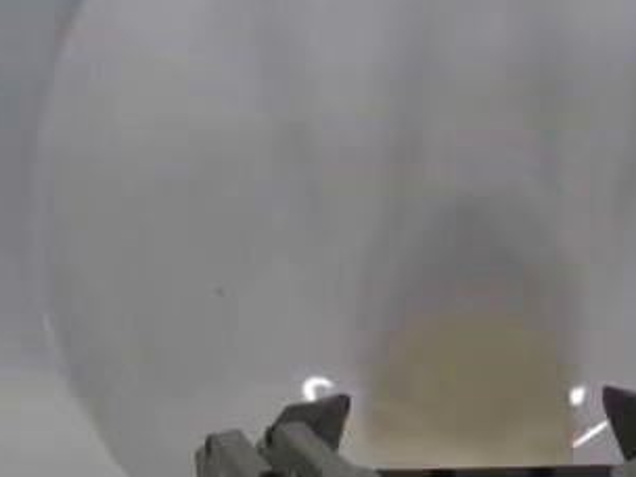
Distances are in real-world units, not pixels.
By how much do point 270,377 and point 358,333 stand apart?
0.038 meters

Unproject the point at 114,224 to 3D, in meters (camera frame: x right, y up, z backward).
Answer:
(-0.073, 0.005, -0.272)

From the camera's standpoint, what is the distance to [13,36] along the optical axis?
299mm

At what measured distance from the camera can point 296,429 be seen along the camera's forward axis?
0.183 meters

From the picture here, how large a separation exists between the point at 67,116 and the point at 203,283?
75 millimetres

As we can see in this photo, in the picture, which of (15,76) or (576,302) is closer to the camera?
(576,302)

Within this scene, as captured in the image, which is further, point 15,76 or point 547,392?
point 15,76

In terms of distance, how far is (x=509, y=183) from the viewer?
10.49 inches

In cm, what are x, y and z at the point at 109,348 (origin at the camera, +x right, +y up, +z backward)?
(-7.4, -4.0, -27.0)

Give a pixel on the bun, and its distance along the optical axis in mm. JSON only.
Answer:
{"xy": [467, 375], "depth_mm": 266}

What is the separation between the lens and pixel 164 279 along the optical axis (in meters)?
0.274

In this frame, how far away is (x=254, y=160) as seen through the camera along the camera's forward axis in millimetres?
276

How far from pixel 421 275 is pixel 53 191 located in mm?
137

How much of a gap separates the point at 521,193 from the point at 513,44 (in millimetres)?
59

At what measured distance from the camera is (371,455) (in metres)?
0.269

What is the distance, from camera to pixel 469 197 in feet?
0.881

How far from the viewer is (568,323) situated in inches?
10.31
